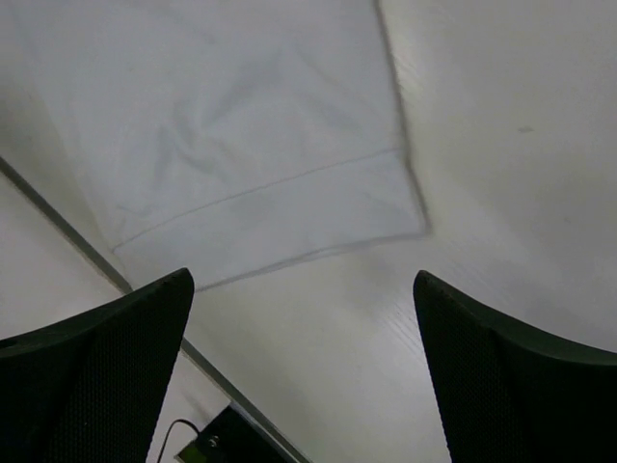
Prompt: What's the fingertip-to-target distance if the target is the white garment located at x=229, y=129?
Response: 196 millimetres in a straight line.

